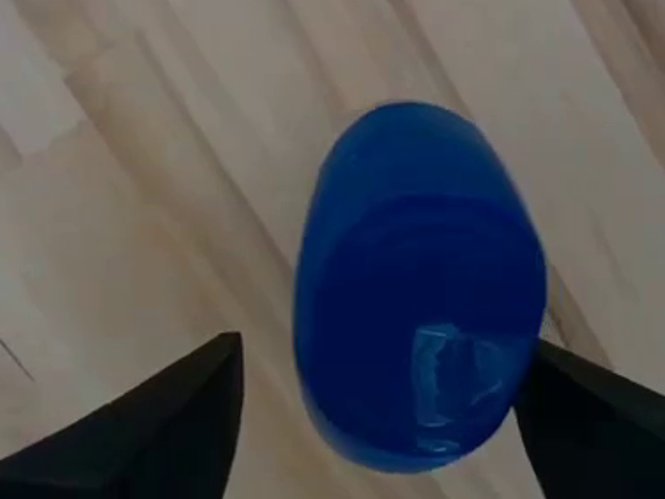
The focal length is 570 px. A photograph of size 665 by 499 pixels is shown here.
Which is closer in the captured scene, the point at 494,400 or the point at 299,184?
the point at 494,400

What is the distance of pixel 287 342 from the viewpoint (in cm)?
17.7

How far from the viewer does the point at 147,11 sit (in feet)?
0.541

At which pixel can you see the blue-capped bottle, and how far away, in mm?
[421, 287], 85 mm

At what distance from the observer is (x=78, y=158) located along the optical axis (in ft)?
0.553

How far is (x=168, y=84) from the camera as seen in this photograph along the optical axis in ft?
0.549

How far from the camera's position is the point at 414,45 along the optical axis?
0.169 metres

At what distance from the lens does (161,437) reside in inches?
2.55

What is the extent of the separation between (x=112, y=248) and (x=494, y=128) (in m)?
0.120

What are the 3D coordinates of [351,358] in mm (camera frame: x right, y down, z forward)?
(3, 17, 87)

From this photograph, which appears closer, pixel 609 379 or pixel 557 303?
pixel 609 379

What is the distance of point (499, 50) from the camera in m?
0.170

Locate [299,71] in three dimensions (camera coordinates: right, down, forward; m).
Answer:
(-0.010, -0.052, 0.169)

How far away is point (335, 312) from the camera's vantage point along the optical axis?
0.087m

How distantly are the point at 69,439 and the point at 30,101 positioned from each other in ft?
0.441

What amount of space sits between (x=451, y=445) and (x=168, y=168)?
0.118 meters

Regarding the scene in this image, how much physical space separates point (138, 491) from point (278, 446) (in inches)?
5.00

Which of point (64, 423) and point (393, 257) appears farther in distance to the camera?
point (64, 423)
